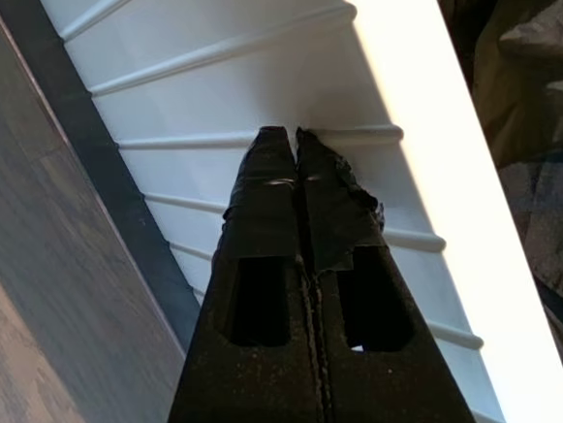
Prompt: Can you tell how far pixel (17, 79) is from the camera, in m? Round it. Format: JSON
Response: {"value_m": 0.45}

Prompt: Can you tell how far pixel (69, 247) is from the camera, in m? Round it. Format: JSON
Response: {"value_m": 0.48}

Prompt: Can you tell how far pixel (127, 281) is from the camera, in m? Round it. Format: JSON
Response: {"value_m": 0.51}

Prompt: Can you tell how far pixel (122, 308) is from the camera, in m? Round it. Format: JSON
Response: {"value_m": 0.51}

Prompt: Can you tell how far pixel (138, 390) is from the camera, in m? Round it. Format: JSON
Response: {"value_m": 0.52}

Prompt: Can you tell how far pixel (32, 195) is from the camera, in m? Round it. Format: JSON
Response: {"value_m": 0.46}

